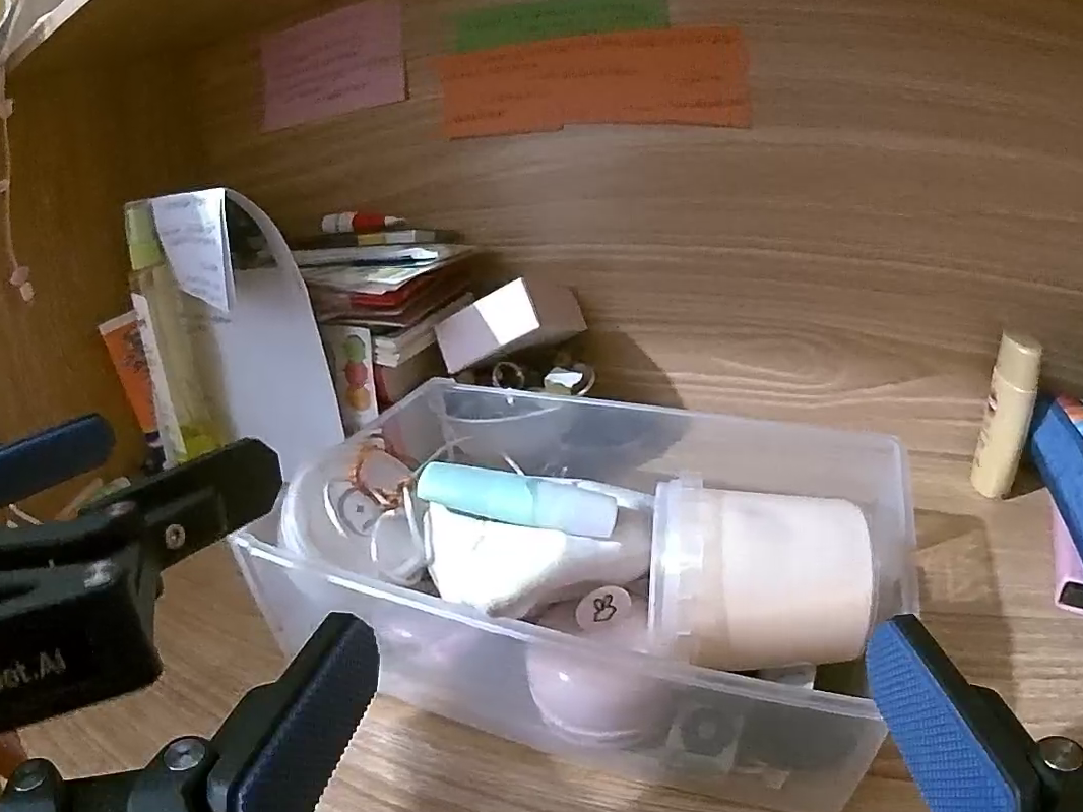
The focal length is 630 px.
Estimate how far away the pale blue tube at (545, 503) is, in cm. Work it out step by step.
Real size ≈ 7.4 cm
Endpoints: (417, 481), (616, 516)
Size in the image = √((616 - 417)² + (516 - 481)²) = 202 px
Depth = focal length · real size / size in the image = 630 · 7.4 / 202 = 23.1 cm
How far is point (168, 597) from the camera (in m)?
0.30
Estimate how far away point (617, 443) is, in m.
0.33
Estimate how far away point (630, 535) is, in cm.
22.6
